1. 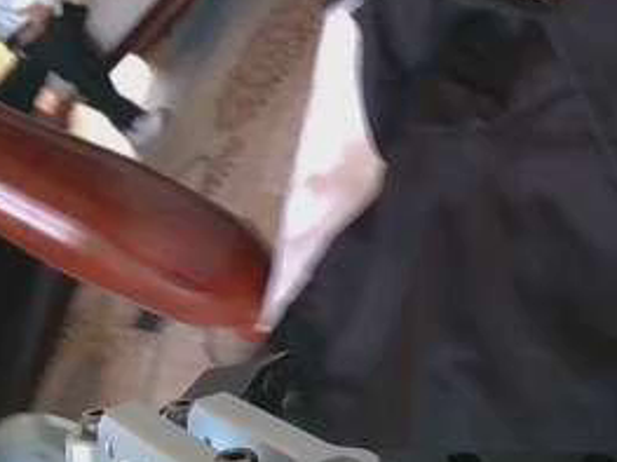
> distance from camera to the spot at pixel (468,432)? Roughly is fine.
29 cm
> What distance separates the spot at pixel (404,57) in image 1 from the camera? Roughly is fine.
37 cm
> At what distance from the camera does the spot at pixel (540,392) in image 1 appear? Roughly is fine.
28 cm
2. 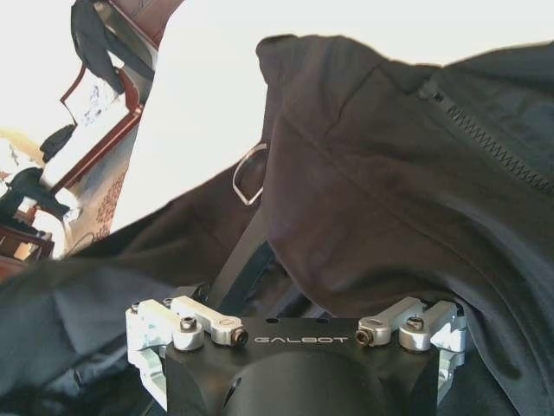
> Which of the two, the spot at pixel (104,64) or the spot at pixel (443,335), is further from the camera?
the spot at pixel (104,64)
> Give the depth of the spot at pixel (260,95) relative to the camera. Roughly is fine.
42 cm
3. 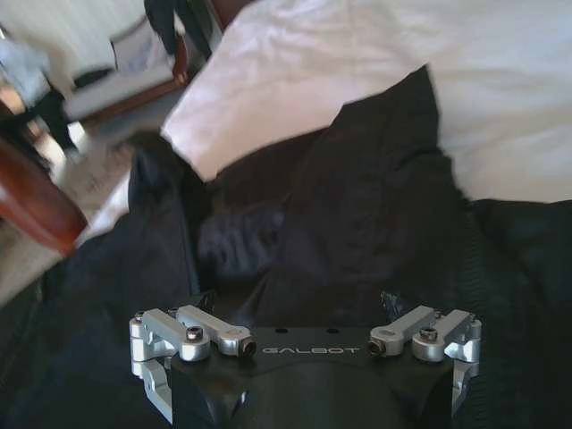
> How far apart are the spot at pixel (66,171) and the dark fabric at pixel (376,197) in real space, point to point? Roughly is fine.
341 cm
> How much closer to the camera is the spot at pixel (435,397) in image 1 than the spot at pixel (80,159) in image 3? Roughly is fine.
281 cm
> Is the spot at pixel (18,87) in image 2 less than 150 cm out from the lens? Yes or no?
no
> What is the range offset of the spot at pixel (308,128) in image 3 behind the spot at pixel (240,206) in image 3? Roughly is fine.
15 cm
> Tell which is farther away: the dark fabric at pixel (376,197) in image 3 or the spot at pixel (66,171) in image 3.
the spot at pixel (66,171) in image 3
